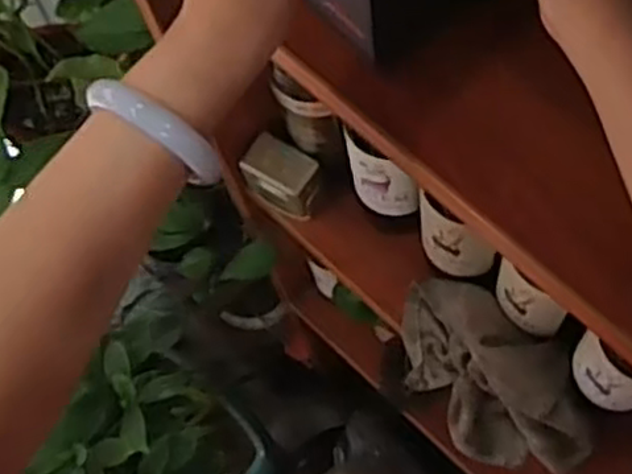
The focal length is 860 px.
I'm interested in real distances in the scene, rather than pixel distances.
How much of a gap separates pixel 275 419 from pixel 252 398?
0.071 meters

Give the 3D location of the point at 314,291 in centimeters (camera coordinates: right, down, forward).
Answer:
(0.2, 6.8, 108.7)

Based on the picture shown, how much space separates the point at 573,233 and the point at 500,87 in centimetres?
8.4

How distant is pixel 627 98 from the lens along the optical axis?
0.326m

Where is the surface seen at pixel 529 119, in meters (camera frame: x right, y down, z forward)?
(0.111, -0.060, 0.434)

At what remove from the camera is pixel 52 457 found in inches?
35.34

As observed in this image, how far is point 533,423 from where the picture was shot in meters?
0.706

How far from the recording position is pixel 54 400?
352mm

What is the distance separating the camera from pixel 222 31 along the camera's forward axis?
0.344m

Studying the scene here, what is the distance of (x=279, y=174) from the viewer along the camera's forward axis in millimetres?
774

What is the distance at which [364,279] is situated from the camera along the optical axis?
80.3 centimetres

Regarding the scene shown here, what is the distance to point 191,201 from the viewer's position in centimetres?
85.2

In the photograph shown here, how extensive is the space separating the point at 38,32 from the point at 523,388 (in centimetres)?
53.8

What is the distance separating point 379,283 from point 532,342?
16.6 centimetres

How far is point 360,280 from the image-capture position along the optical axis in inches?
31.70

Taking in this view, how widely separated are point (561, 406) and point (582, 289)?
0.992ft

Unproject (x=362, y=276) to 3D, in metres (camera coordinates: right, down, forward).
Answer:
(0.046, 0.037, 0.803)
